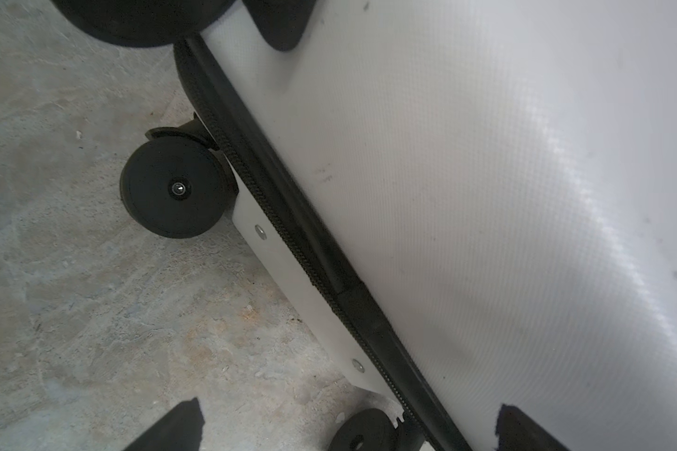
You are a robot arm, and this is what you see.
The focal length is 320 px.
Measured against the claw, the luggage at [497, 182] lies right.
The TCP, moving up or down in the tool frame to center on the luggage at [497, 182], needs to go 6.5 centimetres up.
The fingertips would draw even with the luggage at [497, 182] after a forward move of 0.8 centimetres.
